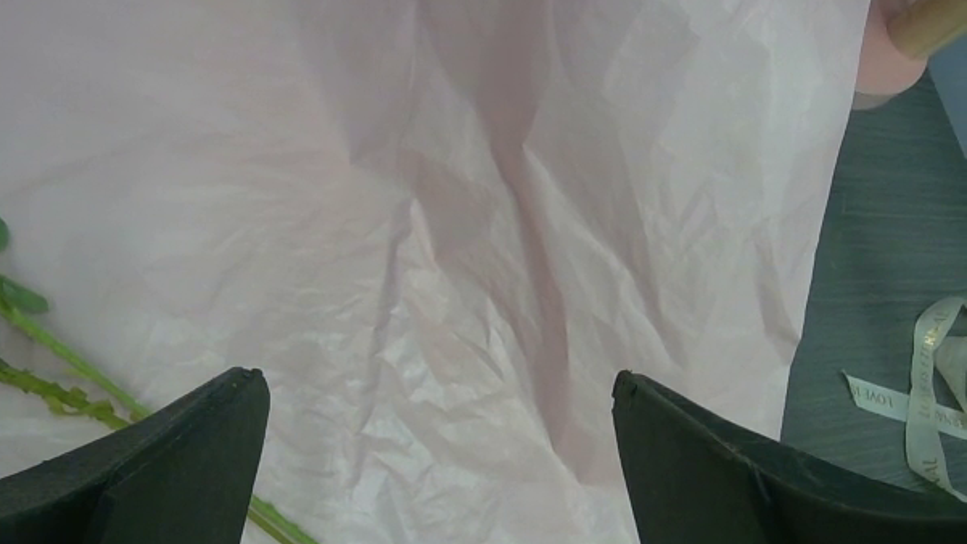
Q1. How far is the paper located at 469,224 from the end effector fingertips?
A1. About 268 mm.

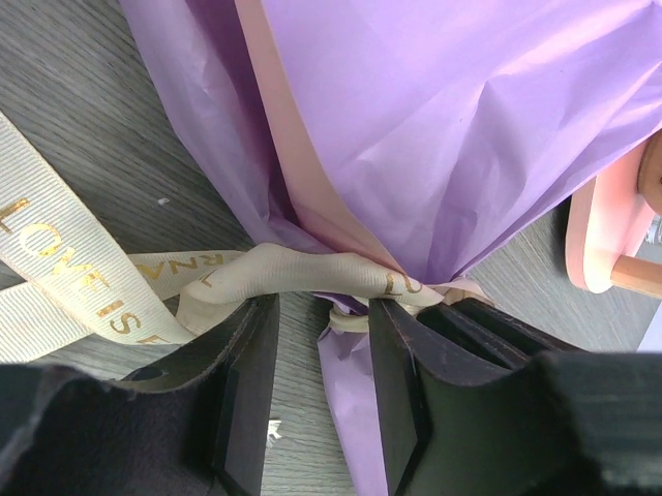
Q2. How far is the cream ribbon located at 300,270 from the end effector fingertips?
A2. About 34 mm.

